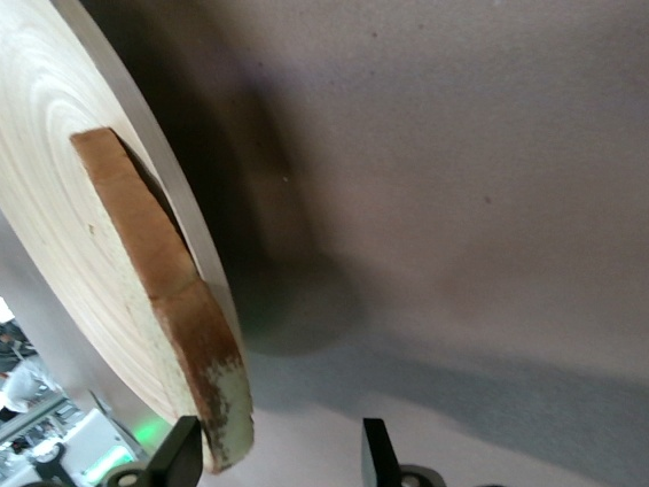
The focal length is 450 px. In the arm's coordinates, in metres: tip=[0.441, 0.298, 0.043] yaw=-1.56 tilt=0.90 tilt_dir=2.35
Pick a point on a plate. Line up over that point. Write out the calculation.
Plate: at (23, 172)
Where the gripper would land: (361, 362)
Offset right in the picture ≈ -0.280 m
Offset up in the picture ≈ 0.009 m
Picture right, in the arm's axes = (cos(yaw), sin(yaw)) = (cos(-1.56), sin(-1.56)) = (0.011, -1.000)
Picture up, in the arm's axes = (-sin(yaw), cos(yaw)) = (1.000, 0.011)
Move = offset right · picture right + offset up · picture up = -0.280 · (0.011, -1.000) + 0.009 · (1.000, 0.011) = (0.006, 0.280) m
Target = tip + move = (0.441, 0.298) + (0.006, 0.280) = (0.447, 0.578) m
Length of the move = √(0.006² + 0.280²) = 0.280 m
Lined up before the move (within 0.02 m)? 0.280 ≥ 0.02, so no
